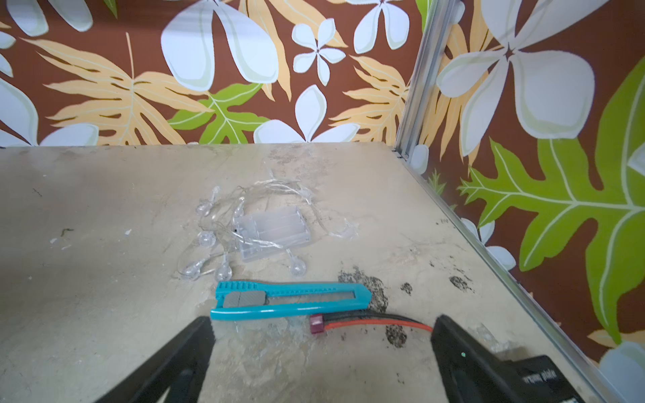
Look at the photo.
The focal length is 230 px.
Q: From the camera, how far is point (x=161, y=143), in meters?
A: 0.451 meters
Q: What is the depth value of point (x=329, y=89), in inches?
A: 17.7 inches
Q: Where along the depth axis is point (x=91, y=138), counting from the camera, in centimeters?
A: 42.4 centimeters
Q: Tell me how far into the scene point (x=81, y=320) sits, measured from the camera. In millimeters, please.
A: 189 millimeters
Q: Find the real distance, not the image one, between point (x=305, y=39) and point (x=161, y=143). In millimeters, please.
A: 336 millimeters
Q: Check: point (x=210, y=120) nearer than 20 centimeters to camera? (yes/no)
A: no
